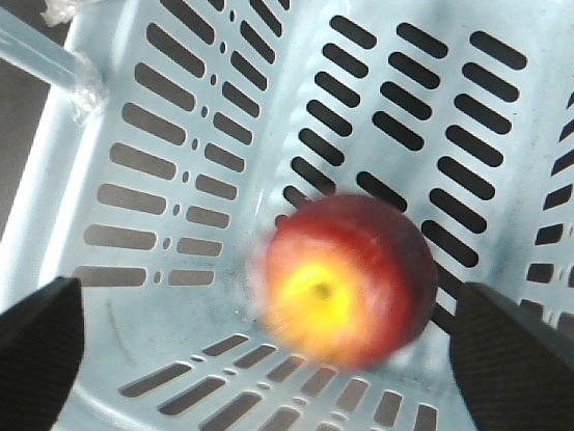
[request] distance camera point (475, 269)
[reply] Around 27.7 centimetres
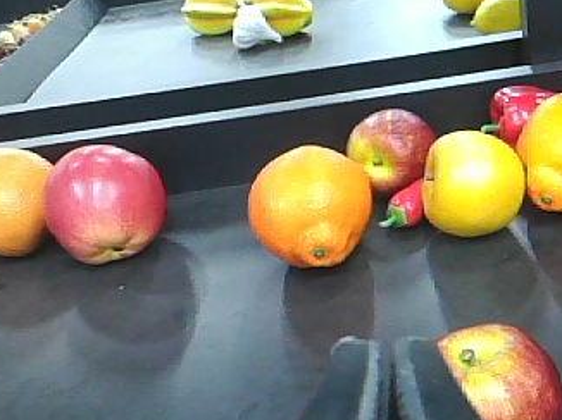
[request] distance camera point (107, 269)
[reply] Around 74.1 centimetres
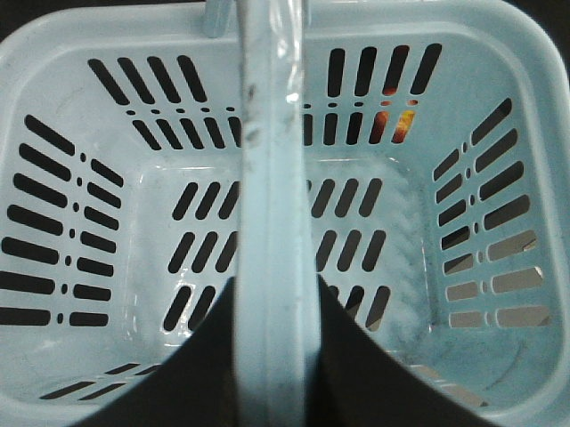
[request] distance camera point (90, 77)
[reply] Around 25.7 centimetres
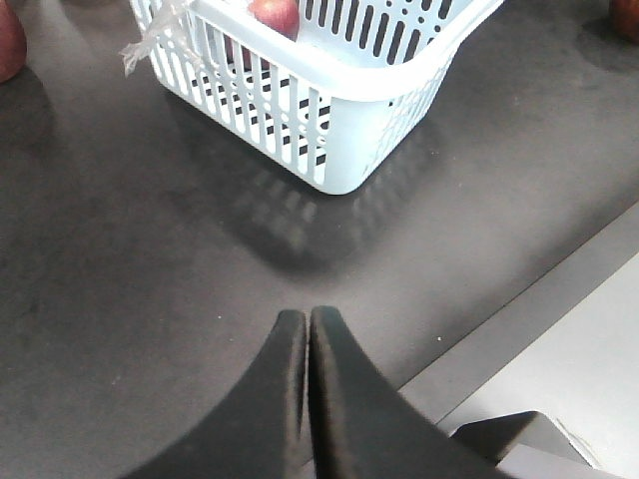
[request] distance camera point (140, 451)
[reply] Around 30.0 centimetres
